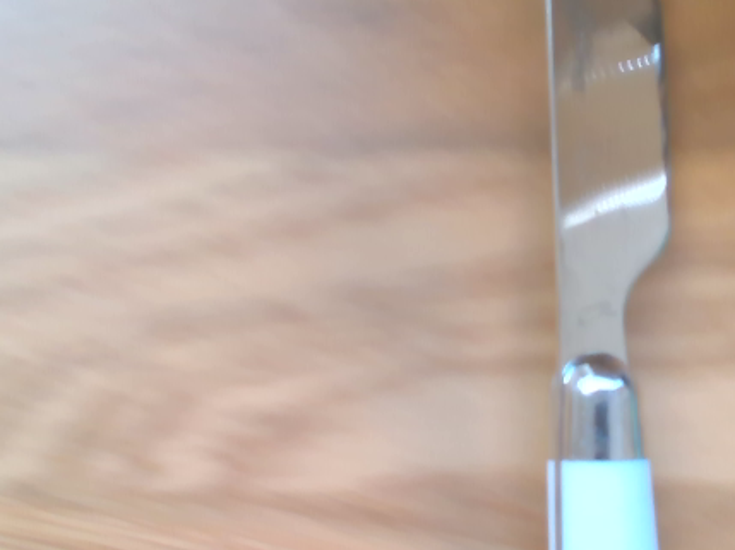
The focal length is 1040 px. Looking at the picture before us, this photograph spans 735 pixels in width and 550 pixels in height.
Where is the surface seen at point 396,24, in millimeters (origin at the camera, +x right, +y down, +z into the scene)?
(5, -39, 161)

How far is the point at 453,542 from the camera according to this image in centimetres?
15.7

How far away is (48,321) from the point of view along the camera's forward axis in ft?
0.518

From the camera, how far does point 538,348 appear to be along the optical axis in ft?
0.518

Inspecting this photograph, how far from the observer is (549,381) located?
0.158 meters

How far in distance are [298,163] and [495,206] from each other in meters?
0.031

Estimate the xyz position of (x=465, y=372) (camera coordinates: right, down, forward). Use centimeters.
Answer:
(1.5, 1.5, 15.8)

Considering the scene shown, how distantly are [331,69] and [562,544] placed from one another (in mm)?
79

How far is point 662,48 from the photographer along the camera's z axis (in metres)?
0.161

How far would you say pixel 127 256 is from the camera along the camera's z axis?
0.158 metres

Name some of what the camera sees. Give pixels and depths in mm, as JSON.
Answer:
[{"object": "knife", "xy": [603, 370], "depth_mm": 154}]

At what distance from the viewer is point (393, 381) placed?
15.8cm

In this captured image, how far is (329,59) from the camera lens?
16.0 centimetres

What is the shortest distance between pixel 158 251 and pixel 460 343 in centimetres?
4.8
